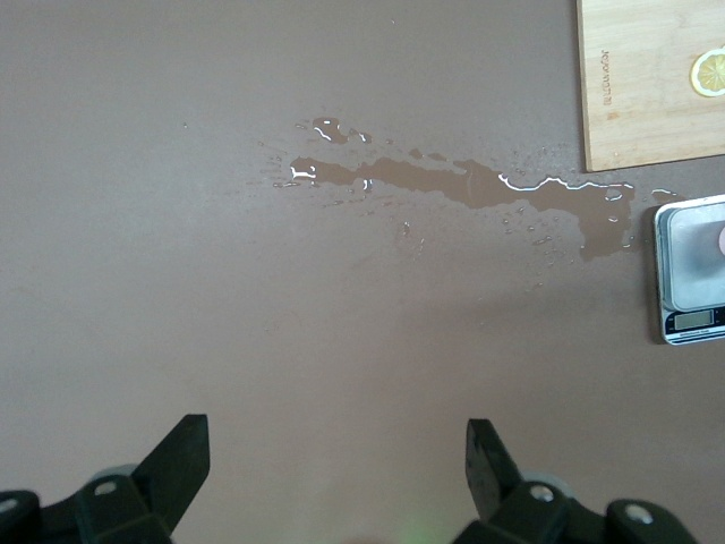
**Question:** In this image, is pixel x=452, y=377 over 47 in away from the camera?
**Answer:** no

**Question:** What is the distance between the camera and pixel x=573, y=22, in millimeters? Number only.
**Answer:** 579

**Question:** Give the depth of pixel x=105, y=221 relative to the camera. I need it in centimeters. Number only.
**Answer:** 62.3

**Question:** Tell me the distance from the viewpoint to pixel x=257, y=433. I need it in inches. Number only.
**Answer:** 26.5

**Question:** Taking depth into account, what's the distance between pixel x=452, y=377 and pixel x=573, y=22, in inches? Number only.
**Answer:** 20.4

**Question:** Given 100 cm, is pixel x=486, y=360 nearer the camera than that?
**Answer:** yes

